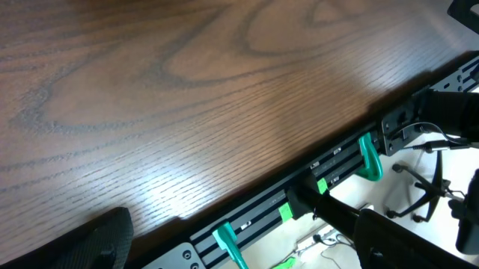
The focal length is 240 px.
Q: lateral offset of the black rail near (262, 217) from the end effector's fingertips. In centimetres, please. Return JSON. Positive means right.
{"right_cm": 2.7}

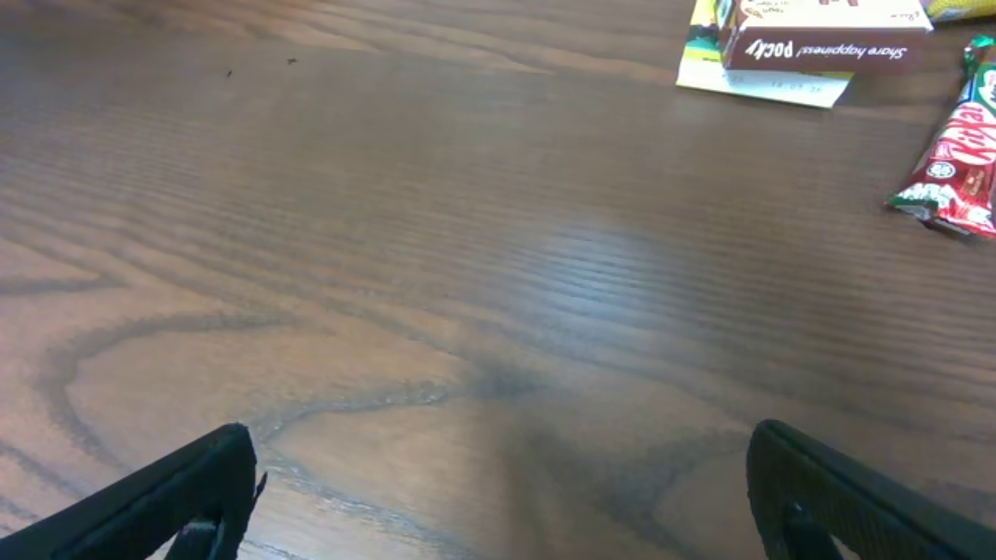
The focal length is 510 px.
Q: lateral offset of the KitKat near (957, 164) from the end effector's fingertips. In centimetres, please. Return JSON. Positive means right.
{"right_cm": 19.7}

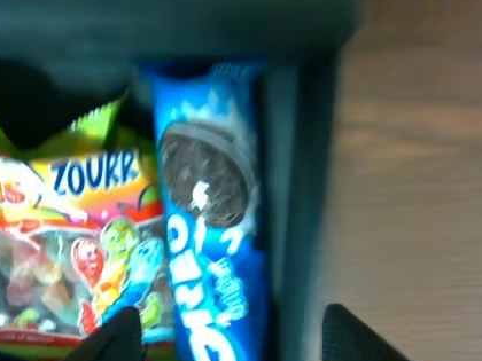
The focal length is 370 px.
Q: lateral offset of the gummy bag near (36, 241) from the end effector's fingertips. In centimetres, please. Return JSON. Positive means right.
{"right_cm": -8.5}

